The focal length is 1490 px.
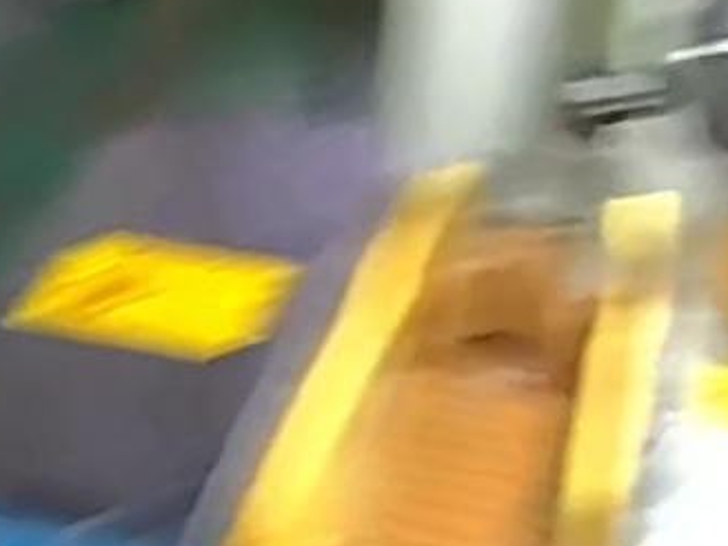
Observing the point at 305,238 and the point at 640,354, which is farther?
the point at 305,238

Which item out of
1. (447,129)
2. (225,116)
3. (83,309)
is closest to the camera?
(83,309)

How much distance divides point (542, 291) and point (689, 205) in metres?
0.10

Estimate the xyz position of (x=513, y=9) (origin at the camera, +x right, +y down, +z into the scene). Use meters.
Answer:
(0.101, -0.176, 1.014)

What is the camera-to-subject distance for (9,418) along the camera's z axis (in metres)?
1.46

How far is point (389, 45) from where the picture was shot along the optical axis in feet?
3.55

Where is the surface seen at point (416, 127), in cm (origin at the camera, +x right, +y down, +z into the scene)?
(3.8, -10.5, 108.3)

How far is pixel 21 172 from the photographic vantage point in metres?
1.42

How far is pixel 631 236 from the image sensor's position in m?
0.95

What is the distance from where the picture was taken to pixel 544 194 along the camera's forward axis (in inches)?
41.35

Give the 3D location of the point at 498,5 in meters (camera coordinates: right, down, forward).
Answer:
(0.090, -0.180, 1.017)

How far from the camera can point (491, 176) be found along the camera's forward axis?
105.9 cm

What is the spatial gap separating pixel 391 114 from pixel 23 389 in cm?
56.4

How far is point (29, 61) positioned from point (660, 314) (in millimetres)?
762

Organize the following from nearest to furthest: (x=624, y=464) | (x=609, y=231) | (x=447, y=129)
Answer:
(x=624, y=464) < (x=609, y=231) < (x=447, y=129)

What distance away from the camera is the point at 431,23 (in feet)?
3.44

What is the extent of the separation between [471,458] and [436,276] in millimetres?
140

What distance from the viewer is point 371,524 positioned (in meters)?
0.81

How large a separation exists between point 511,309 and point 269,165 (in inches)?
19.06

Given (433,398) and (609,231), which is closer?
(433,398)

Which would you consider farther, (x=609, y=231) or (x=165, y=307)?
(x=609, y=231)

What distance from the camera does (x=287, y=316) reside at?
837 mm

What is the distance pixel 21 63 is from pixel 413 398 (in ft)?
2.22
